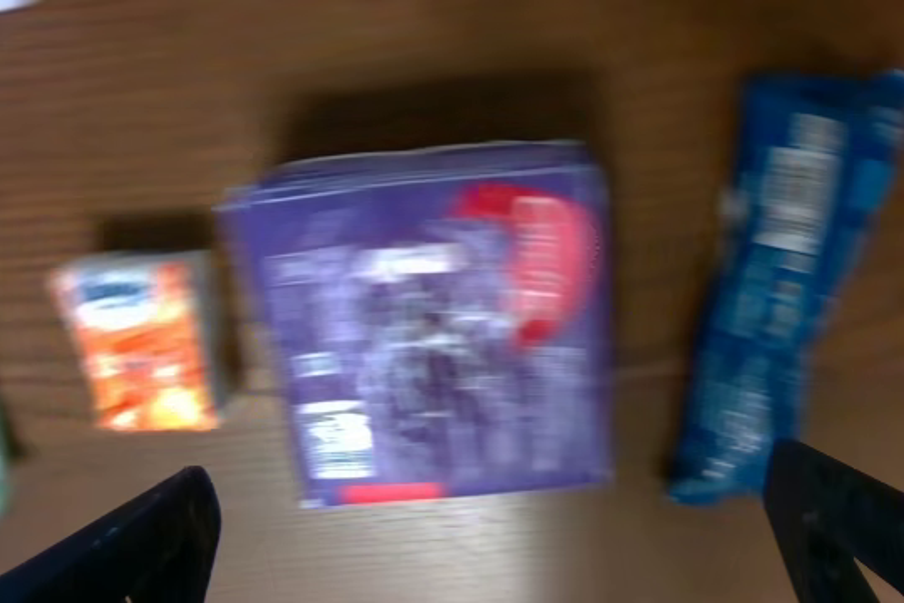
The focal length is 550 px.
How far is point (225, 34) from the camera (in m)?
0.21
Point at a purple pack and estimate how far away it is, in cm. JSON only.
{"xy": [421, 252], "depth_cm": 17.6}
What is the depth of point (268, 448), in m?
0.27
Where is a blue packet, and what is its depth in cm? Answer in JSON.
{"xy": [822, 131], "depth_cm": 19.1}
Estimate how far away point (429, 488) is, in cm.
20.4
